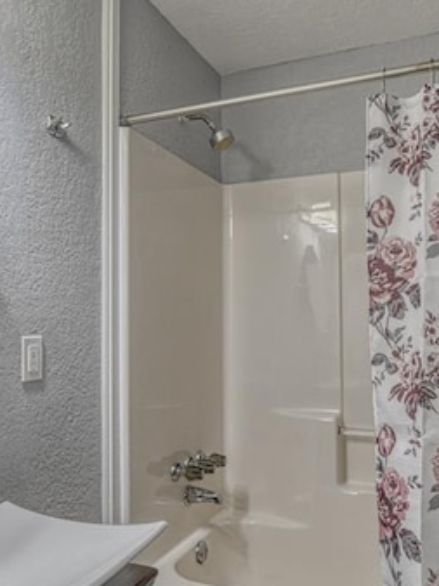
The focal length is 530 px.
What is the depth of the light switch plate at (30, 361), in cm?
134.4
